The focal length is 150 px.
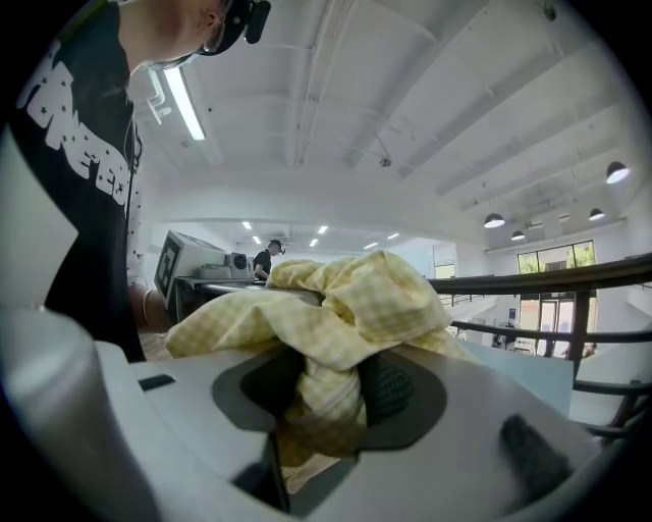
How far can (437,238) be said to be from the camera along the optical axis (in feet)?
13.570

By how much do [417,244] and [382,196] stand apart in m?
3.212

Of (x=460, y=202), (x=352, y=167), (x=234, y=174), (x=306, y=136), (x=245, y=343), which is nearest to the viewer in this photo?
(x=245, y=343)

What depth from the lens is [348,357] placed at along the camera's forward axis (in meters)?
0.071

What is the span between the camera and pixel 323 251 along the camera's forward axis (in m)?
6.182

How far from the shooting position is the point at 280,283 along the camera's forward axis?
113 mm

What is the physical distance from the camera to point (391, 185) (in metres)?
3.612

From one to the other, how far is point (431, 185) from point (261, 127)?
453.6cm

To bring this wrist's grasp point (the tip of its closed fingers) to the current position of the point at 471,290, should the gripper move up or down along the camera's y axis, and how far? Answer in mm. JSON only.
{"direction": "down", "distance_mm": 92}

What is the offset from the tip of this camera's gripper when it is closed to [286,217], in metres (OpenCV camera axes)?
(-0.823, -0.875, 2.722)

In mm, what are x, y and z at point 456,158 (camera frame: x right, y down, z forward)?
(3022, -2425, 2610)

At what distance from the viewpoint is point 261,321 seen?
0.250ft

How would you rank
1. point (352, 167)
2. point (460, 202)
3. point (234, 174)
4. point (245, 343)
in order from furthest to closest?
point (460, 202) → point (352, 167) → point (234, 174) → point (245, 343)

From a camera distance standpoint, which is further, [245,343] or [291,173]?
[291,173]

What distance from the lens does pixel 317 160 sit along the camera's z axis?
9.904ft

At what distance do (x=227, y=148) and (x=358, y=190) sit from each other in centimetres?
287.7

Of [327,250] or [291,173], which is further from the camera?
[327,250]

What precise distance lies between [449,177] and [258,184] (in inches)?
192.79

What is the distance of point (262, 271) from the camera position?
78.76 inches

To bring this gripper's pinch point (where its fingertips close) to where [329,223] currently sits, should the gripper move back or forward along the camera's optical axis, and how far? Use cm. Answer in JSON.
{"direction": "forward", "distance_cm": 296.2}

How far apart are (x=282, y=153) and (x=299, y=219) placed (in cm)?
143.0

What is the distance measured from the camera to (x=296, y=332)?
0.240 feet

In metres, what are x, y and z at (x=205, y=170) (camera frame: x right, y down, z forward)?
(-2.586, -1.860, 2.387)

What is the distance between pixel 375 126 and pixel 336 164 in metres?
1.232

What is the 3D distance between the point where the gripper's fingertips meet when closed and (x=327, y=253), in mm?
6078

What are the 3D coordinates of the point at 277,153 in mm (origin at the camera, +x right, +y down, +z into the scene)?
(-1053, -2155, 2633)

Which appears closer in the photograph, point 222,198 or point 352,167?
point 222,198
